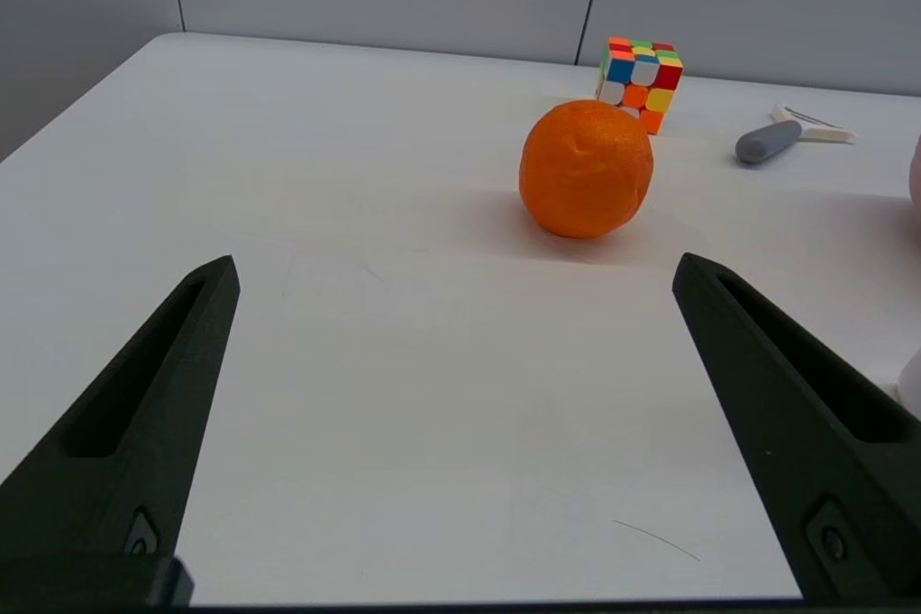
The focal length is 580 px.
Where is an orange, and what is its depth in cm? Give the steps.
Pixel: (586, 160)
Edge pixels: (571, 237), (600, 102)
Span in pixels = sqrt((600 - 571)^2 + (237 - 102)^2) = 138 px
Physical span ≈ 7.6 cm
Depth = focal length * physical span / span in pixels = 580 * 7.6 / 138 = 31.9 cm
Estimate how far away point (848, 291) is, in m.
0.332
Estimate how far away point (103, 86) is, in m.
0.481
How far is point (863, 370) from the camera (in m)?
0.285
